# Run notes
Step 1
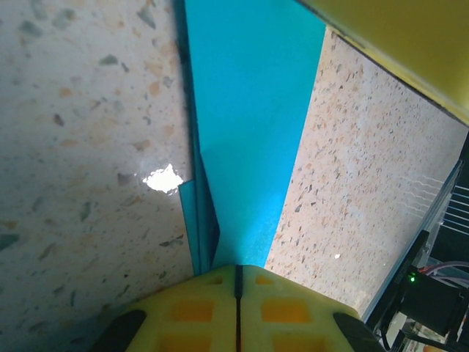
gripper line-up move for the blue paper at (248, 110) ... 0.002 m to the right, then 0.054 m up
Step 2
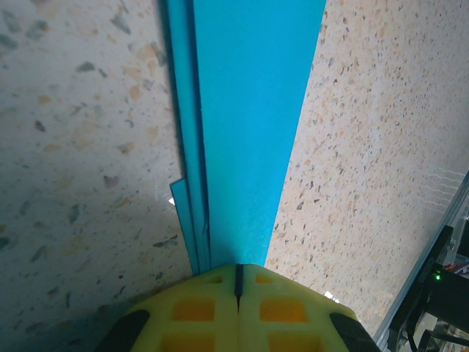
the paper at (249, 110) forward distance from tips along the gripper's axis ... 0.009 m
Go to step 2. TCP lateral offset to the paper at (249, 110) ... 0.003 m to the right
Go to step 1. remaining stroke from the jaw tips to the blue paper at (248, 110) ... 0.005 m
